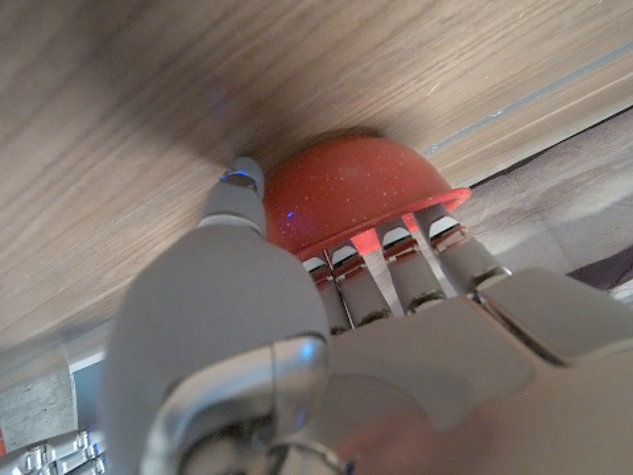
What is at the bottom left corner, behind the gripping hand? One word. Hand
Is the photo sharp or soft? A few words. Slightly soft and hazy
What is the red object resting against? The red object is resting against a wood-grain surface.
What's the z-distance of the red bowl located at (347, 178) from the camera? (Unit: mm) Approximately 121 mm.
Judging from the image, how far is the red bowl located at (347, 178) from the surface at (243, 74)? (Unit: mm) 50 mm
